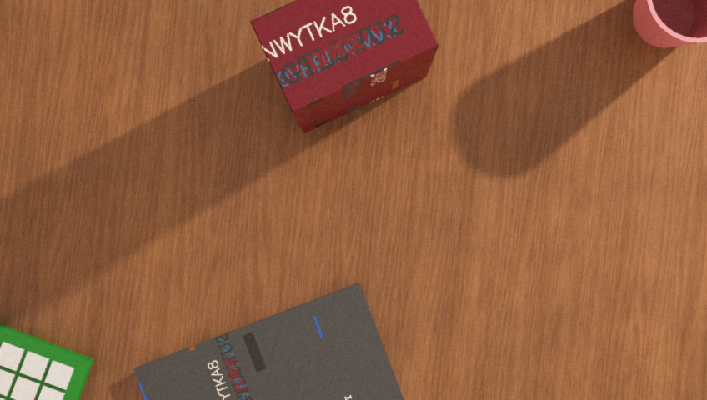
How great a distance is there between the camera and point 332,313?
41.31 inches

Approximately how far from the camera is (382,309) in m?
1.063

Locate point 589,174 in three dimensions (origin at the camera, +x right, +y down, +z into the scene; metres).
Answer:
(0.171, -0.018, 1.065)

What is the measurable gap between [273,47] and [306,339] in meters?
0.250

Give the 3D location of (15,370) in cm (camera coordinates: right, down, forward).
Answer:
(-24.1, 12.1, 104.6)

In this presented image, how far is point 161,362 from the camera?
1049 mm

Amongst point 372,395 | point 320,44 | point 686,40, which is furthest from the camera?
point 372,395

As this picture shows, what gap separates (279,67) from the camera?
0.888 metres

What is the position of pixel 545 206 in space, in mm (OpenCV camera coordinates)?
(139, 5, 1064)

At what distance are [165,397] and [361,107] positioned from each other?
251mm

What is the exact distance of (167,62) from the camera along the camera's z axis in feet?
3.505

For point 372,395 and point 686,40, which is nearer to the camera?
point 686,40

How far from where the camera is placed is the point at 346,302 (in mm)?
1049

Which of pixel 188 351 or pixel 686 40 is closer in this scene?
pixel 686 40

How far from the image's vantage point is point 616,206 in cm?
106.4

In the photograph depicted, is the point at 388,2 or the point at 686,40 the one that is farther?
the point at 686,40

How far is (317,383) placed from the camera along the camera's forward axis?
3.439 feet

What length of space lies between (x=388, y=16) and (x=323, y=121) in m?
0.167

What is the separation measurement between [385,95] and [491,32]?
0.090m

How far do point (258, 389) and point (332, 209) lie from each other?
13.9cm

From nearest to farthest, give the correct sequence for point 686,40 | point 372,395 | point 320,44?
point 320,44 < point 686,40 < point 372,395

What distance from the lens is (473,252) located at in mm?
1064

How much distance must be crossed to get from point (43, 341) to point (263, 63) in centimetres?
25.5
